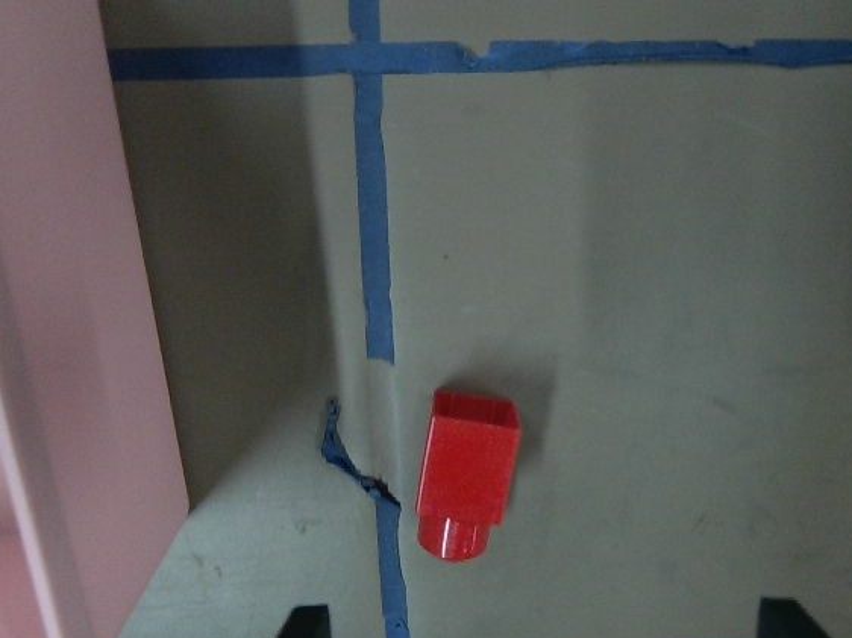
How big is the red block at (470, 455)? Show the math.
Real size ≈ 5.9 cm
Edge pixels: (452, 559), (480, 398)
Size in pixels = √((480 - 452)² + (559 - 398)²) = 163 px
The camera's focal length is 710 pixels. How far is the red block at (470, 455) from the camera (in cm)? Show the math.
Depth = focal length · real size / size in pixels = 710 · 5.9 / 163 = 25.7 cm
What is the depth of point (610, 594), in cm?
29.1
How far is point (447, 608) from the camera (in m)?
0.291
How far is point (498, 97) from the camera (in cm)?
24.0
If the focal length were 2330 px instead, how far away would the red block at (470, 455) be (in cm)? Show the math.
Depth = focal length · real size / size in pixels = 2330 · 5.9 / 163 = 84.3 cm
